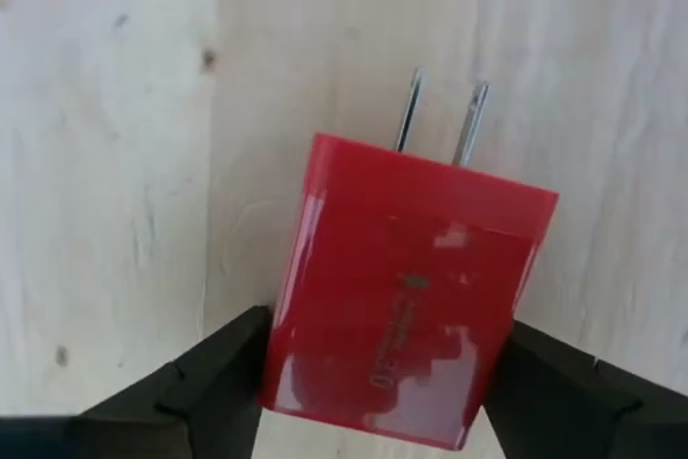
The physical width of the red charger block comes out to 4 cm.
